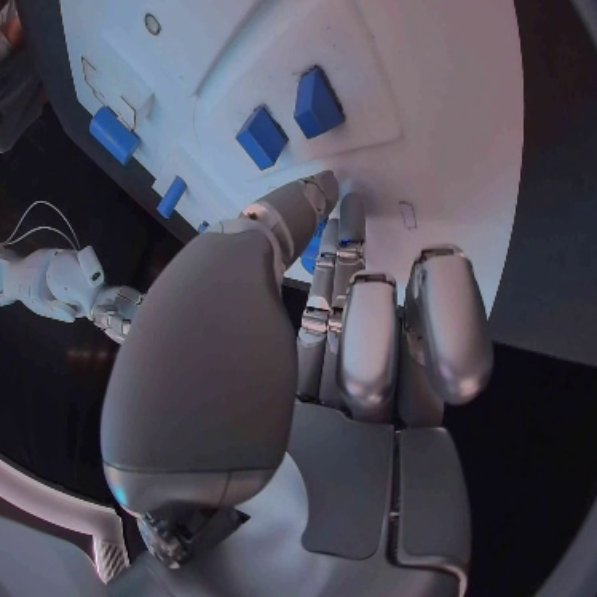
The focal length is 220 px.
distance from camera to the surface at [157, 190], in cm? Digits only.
26.2
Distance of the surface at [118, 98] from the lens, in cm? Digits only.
10.0
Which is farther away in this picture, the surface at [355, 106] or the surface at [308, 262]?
surface at [308, 262]
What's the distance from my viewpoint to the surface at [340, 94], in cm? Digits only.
7.1
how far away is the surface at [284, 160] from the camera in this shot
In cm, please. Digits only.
11.9
